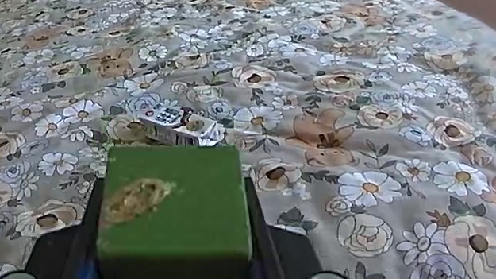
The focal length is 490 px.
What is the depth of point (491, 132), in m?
0.649
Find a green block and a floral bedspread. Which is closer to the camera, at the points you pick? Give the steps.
Green block: pixel (174, 233), depth ≈ 9.1 cm
Floral bedspread: pixel (443, 168), depth ≈ 57.7 cm
Comparison: 9.1 < 57.7
Closer: green block
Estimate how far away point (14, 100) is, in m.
0.956
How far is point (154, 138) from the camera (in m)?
0.773
